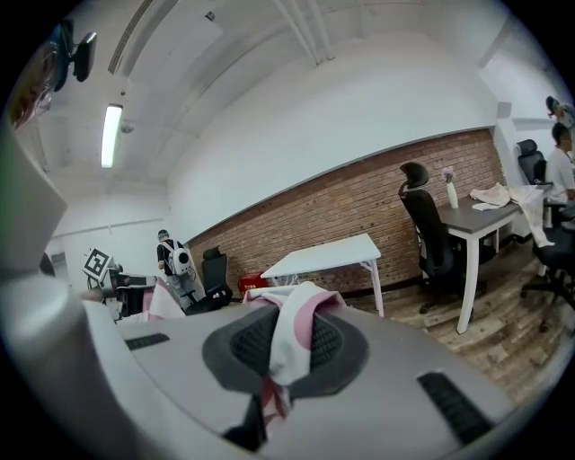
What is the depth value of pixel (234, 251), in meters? 2.075m
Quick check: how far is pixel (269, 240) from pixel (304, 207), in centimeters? 62.2cm
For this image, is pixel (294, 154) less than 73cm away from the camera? No
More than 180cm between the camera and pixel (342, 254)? No
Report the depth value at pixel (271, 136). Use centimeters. 119.0cm
